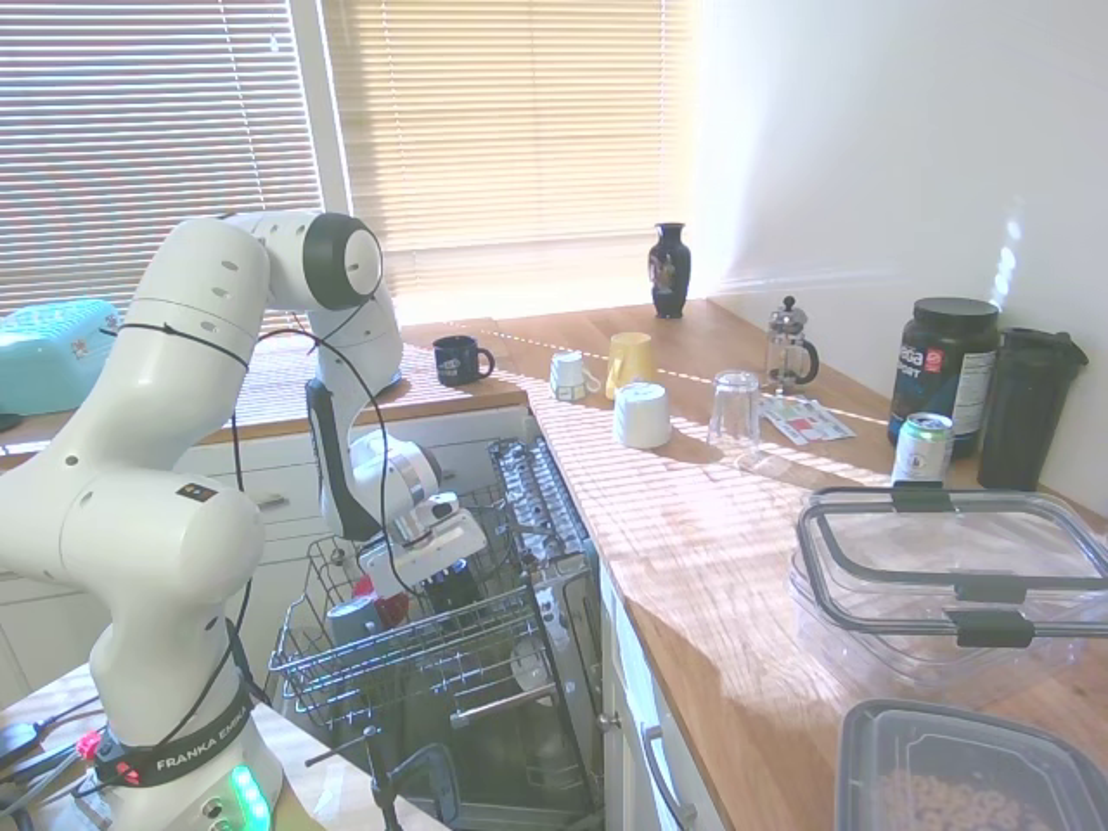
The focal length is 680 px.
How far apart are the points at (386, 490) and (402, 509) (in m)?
0.042
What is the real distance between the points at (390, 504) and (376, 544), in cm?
17.1
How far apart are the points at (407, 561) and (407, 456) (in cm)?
21.0
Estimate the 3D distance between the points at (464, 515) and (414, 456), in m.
0.162
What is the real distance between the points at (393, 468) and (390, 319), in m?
0.224
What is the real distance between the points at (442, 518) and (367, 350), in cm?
35.0
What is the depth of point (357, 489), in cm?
95.1
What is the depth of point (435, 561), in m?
1.121
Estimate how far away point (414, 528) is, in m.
1.084
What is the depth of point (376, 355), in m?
0.871
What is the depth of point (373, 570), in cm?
110.3
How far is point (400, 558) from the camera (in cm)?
111.2
